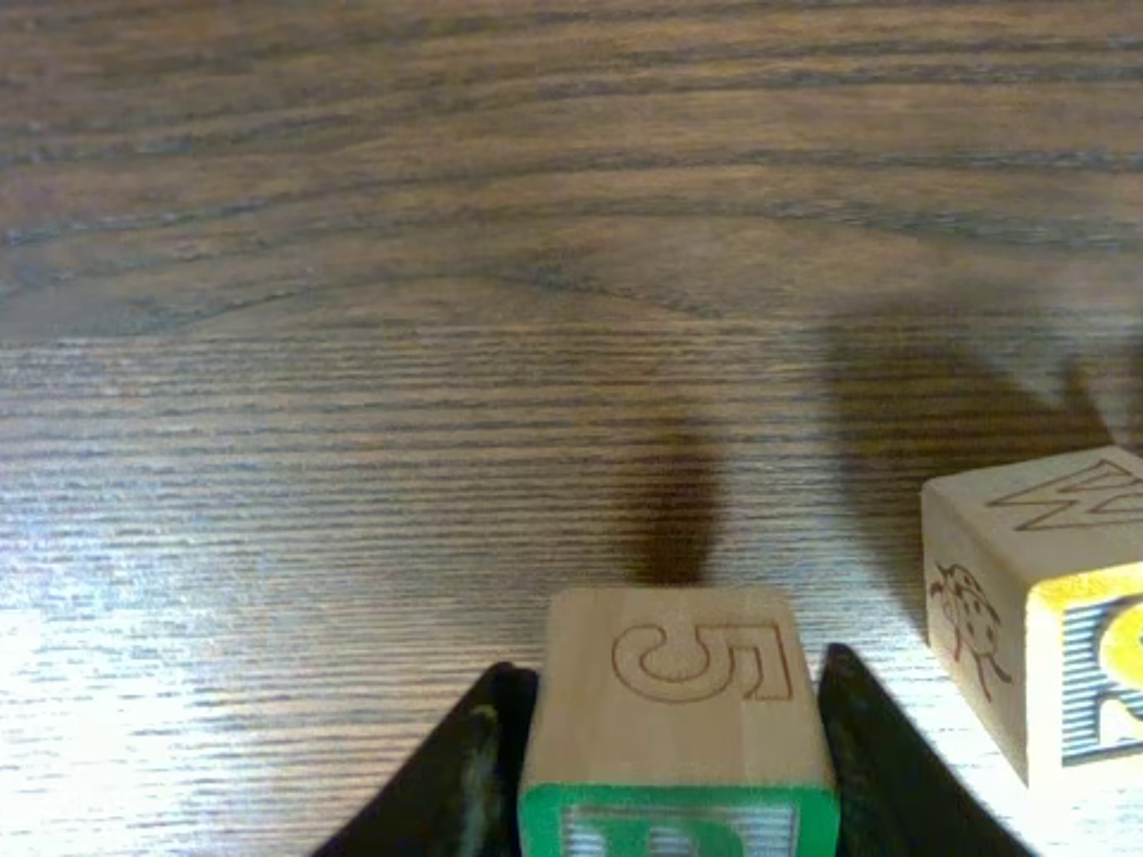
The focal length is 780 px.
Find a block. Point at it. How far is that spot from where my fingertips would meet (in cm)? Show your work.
Where the fingertips would meet: at (643, 704), depth ≈ 9.5 cm
Block: at (679, 753), depth ≈ 7.8 cm
Forward = object depth - fingertip depth = 7.8 - 9.5 = -1.7 cm
Right of the fingertips ≈ 0.4 cm
Down from the fingertips ≈ -0.1 cm
Straight-line distance = √(forward² + right² + down²) = √((-1.7)² + 0.4² + (-0.1)²) = 1.7 cm
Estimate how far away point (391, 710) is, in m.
0.120
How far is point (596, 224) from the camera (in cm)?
10.0
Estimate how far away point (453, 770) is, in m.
0.073
